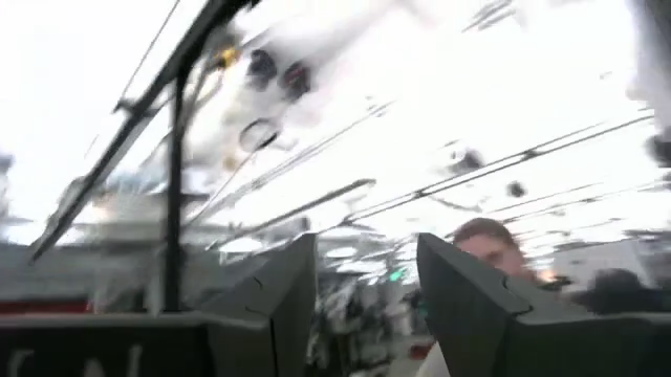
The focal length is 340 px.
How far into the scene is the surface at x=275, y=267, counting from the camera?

Close to 8.0 cm.

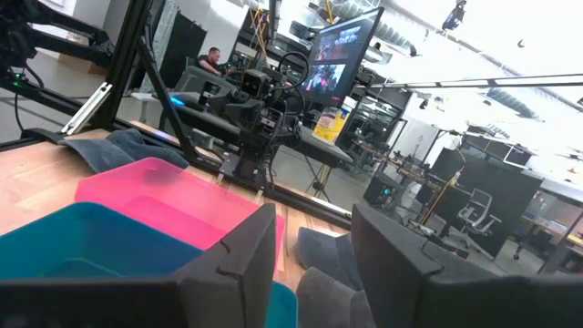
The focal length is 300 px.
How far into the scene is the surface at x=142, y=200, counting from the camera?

Close to 47.2 cm.

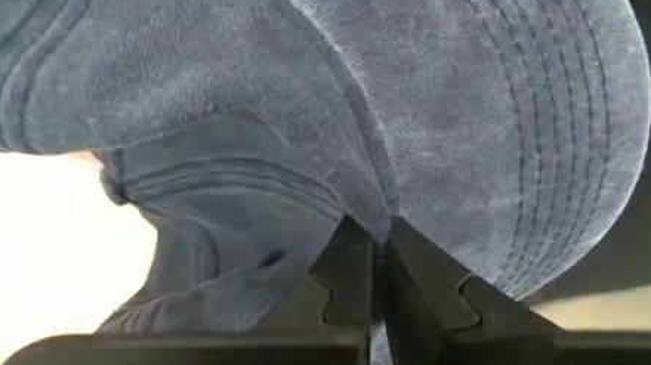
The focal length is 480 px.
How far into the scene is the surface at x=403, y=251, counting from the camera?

Close to 8.4 cm.

